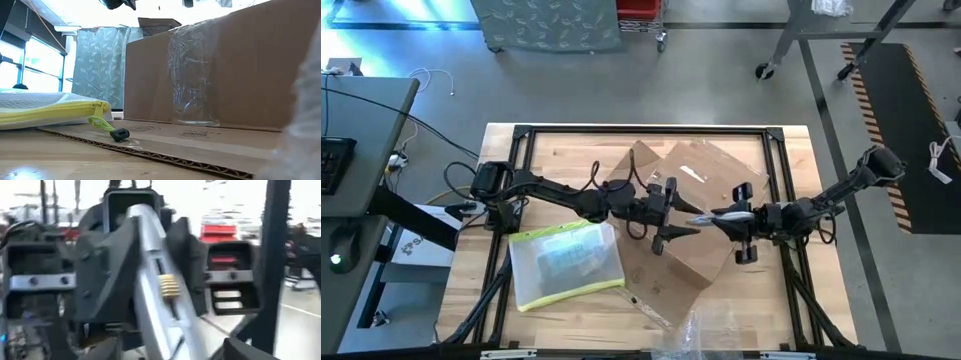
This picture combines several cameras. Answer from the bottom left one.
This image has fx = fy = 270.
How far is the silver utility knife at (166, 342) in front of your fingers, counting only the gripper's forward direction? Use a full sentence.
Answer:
The silver utility knife at (166, 342) lies ahead of the gripper tips, along the gripper axis, by 0.014 meters.
